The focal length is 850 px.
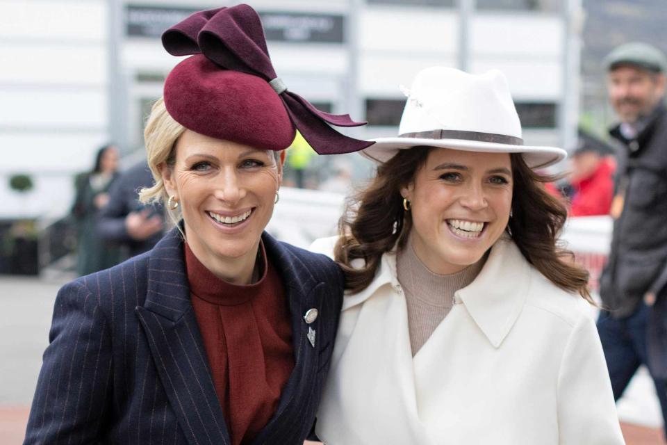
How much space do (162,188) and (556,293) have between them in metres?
1.11

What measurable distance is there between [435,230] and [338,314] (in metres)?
0.39

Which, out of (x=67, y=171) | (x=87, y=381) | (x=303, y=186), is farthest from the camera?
(x=67, y=171)

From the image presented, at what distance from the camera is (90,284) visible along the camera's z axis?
80.2 inches

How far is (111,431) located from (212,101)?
2.72 feet

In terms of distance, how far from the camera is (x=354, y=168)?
30.5 feet

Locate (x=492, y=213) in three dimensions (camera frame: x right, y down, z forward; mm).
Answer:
(440, -24, 2346)

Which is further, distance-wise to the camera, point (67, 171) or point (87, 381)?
point (67, 171)

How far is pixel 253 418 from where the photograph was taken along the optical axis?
213 centimetres

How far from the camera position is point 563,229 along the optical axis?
8.69 ft

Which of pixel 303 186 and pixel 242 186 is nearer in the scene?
pixel 242 186

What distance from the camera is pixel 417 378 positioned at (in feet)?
7.83

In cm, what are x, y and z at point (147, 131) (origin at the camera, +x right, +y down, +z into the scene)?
(-47, -23, 217)

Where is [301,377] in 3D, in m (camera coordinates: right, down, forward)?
(-0.08, 0.41, 2.23)

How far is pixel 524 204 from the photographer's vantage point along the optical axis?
2.55 m

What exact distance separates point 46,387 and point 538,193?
4.82 feet

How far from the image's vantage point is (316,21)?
44.3 ft

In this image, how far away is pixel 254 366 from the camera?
7.09 feet

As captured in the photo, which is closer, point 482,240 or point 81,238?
point 482,240

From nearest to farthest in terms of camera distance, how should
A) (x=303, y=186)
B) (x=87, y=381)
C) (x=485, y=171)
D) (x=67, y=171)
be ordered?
1. (x=87, y=381)
2. (x=485, y=171)
3. (x=303, y=186)
4. (x=67, y=171)

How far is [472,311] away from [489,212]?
29cm

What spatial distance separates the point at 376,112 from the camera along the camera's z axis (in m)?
14.1

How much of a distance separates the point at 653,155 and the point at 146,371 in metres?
2.91
